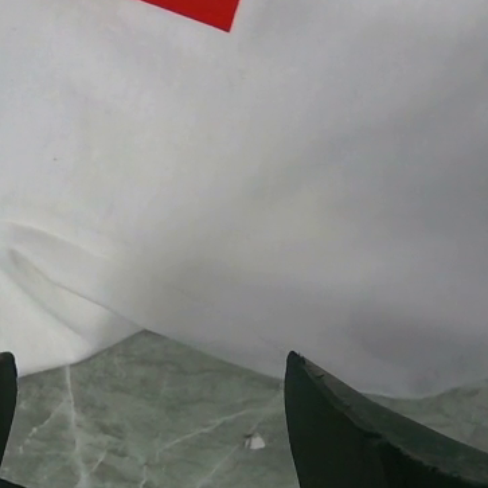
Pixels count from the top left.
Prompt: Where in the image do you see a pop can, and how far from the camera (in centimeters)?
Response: Not in frame.

Prompt: Where in the image can you see the cloth?
Response: 264,184

